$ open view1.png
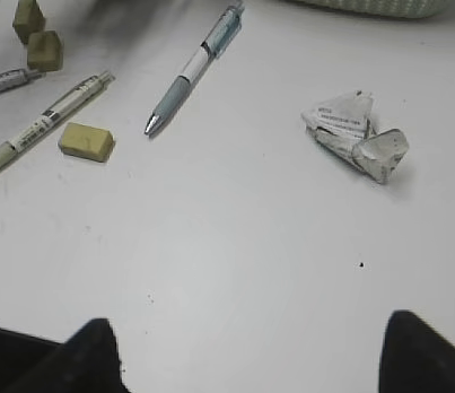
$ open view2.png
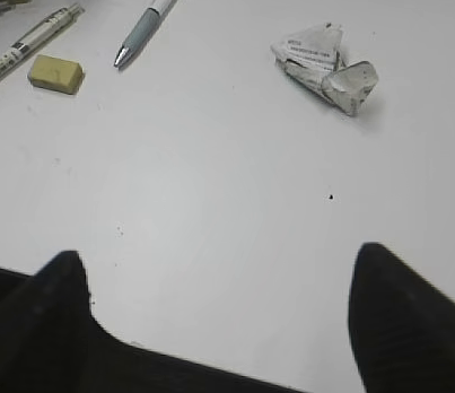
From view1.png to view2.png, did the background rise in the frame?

Yes

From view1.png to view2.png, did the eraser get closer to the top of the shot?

Yes

